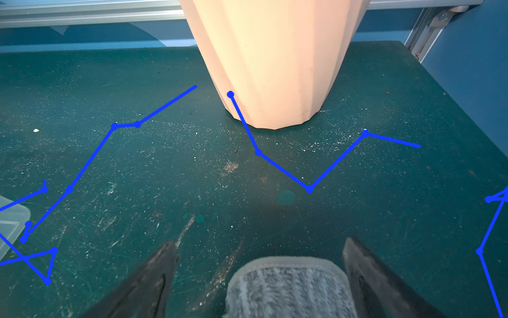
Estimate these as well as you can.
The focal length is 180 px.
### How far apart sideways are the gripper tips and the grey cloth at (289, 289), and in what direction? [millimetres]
right: 17

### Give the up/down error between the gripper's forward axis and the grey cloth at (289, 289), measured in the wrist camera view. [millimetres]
down: 37

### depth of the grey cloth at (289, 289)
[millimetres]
114

